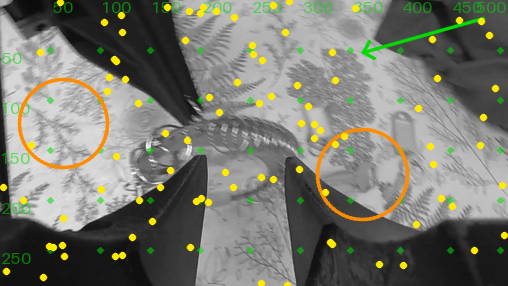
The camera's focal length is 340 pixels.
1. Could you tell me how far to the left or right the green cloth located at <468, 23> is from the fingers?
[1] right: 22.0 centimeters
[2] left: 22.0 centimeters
[1]
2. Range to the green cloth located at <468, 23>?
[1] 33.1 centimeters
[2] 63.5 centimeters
[1]
